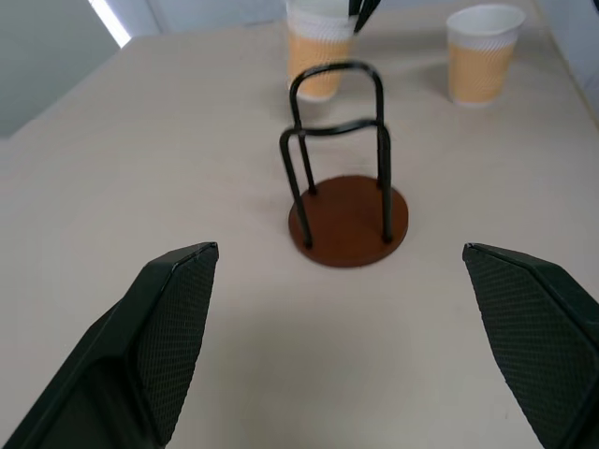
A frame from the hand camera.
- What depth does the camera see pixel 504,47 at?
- 0.349m.
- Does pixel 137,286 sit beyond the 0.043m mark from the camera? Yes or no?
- Yes.
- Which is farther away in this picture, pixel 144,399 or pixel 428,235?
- Pixel 428,235.
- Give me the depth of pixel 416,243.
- 0.289m.
